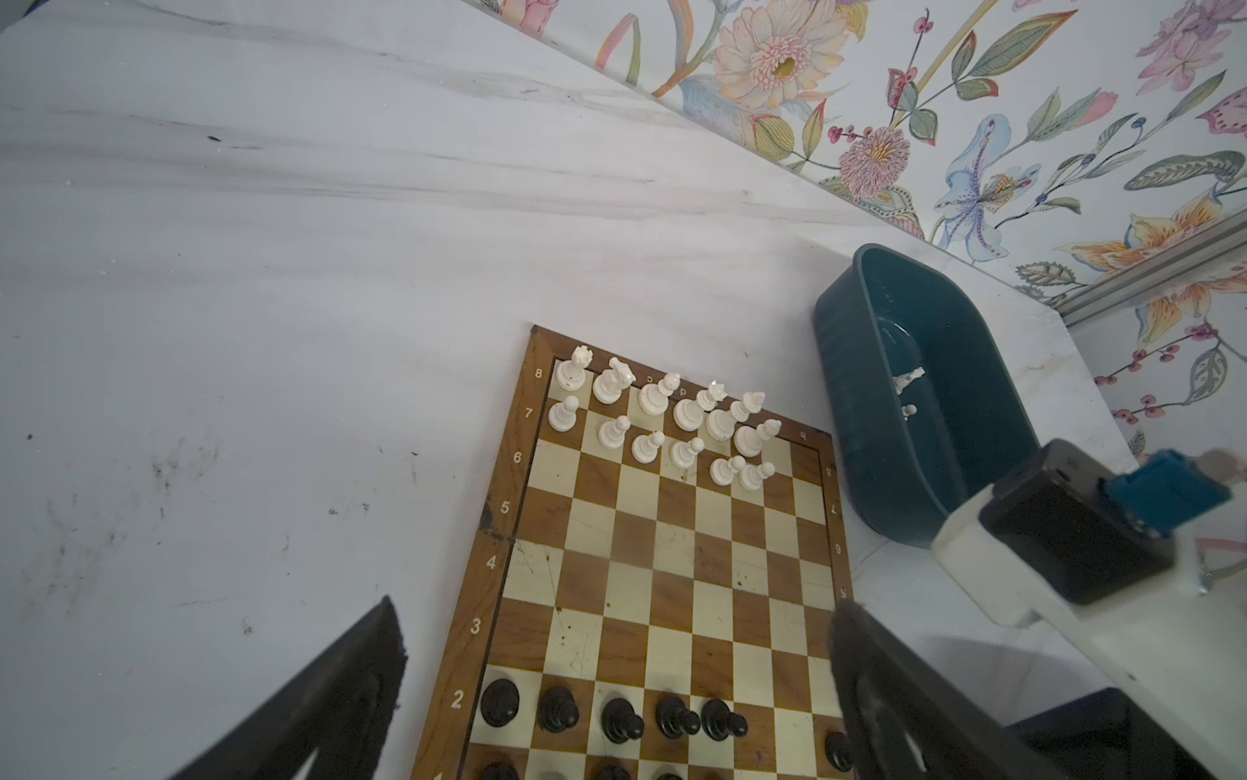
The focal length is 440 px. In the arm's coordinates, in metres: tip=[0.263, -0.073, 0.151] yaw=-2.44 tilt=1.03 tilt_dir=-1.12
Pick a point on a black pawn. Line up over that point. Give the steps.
Black pawn: at (500, 700)
Spot straight below the gripper: (503, 640)
Offset right in the image: about 0.000 m
Offset up in the image: about -0.021 m
Image right, in the arm's axes = (cos(yaw), sin(yaw)) = (cos(-2.44), sin(-2.44)) = (-0.764, -0.645)
Image up, in the arm's axes = (-sin(yaw), cos(yaw)) = (0.645, -0.764)
Move = offset right * image right + offset up * image up = 0.000 * (-0.764, -0.645) + (-0.021) * (0.645, -0.764) = (-0.014, 0.016) m
New position = tip + move = (0.263, -0.073) + (-0.014, 0.016) = (0.249, -0.057) m
Distance to move = sqrt((-0.014)^2 + 0.016^2) = 0.021 m
Already lined up (within 0.02 m)? 0.021 >= 0.02, so no
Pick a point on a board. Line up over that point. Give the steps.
Board: at (647, 583)
Spot straight below the gripper: (503, 640)
Offset right in the image: about 0.072 m
Offset up in the image: about 0.025 m
Image right, in the arm's axes = (cos(yaw), sin(yaw)) = (cos(-2.44), sin(-2.44)) = (-0.764, -0.645)
Image up, in the arm's axes = (-sin(yaw), cos(yaw)) = (0.645, -0.764)
Move = offset right * image right + offset up * image up = 0.072 * (-0.764, -0.645) + 0.025 * (0.645, -0.764) = (-0.039, -0.066) m
New position = tip + move = (0.263, -0.073) + (-0.039, -0.066) = (0.224, -0.139) m
Distance to move = sqrt((-0.039)^2 + (-0.066)^2) = 0.077 m
Already lined up (within 0.02 m)? 0.077 >= 0.02, so no
